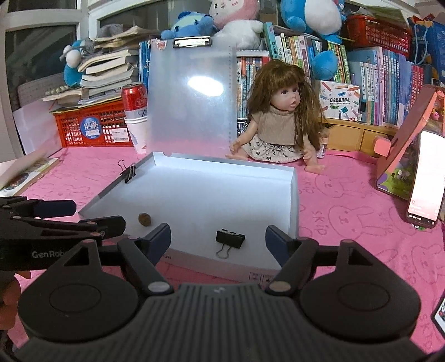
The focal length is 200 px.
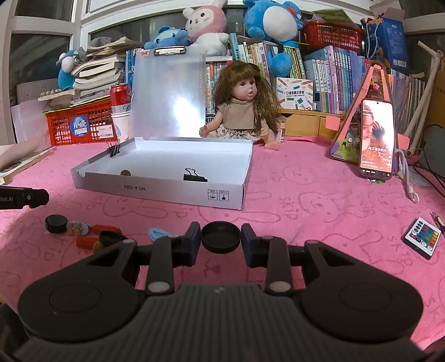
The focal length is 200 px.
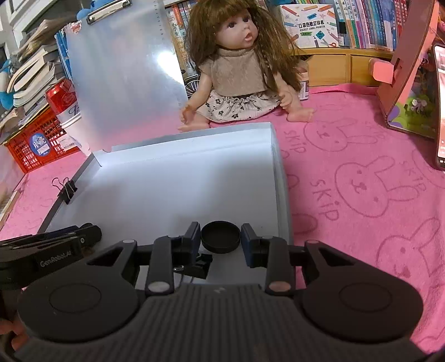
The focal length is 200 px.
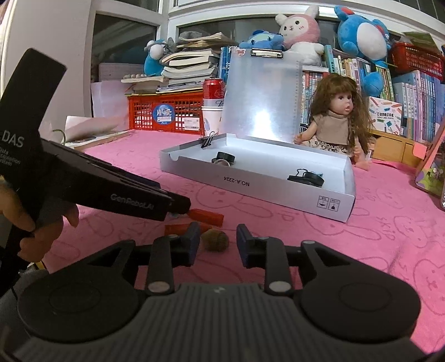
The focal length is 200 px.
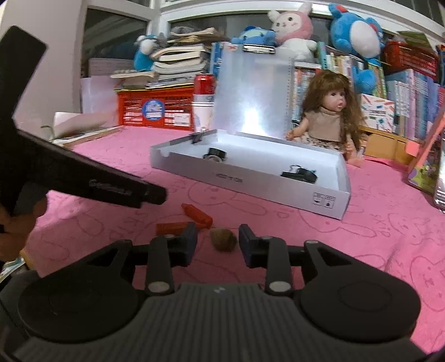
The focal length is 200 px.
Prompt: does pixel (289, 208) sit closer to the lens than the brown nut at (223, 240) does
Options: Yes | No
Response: No

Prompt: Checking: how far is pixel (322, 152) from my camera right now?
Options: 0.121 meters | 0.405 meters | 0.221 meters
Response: 0.405 meters

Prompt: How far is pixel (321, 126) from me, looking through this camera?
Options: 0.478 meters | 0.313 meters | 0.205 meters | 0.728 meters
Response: 0.478 meters

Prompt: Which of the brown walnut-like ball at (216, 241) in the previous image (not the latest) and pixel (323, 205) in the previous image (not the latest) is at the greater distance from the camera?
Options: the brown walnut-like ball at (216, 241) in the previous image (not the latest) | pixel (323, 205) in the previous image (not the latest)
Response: pixel (323, 205) in the previous image (not the latest)

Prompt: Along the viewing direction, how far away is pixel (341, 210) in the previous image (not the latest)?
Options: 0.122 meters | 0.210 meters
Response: 0.210 meters

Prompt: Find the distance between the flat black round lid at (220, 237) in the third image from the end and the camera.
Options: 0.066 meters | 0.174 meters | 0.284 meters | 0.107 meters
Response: 0.174 meters

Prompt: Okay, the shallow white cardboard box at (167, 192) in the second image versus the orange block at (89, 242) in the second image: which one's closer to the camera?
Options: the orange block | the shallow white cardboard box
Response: the orange block

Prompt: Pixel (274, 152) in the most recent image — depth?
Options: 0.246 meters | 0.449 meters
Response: 0.449 meters

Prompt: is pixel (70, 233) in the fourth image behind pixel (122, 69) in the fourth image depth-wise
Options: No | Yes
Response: No

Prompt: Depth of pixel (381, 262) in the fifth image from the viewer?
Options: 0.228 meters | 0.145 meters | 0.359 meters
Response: 0.145 meters

